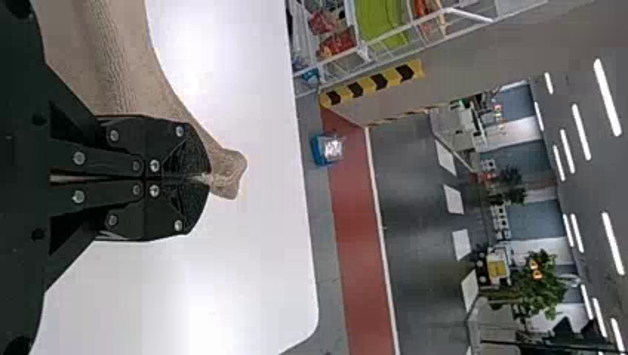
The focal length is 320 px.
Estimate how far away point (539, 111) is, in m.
11.022
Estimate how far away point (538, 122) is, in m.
10.938
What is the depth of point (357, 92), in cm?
241.8
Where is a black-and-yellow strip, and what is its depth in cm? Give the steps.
Location: (406, 71)
Edges: (319, 100), (421, 67)
Size in the image = sqrt((421 - 319)^2 + (100 - 67)^2) = 107 px
Actual size ≈ 79.4 cm
Depth = focal length * actual size / size in the image = 320 * 79.4 / 107 = 237.5 cm
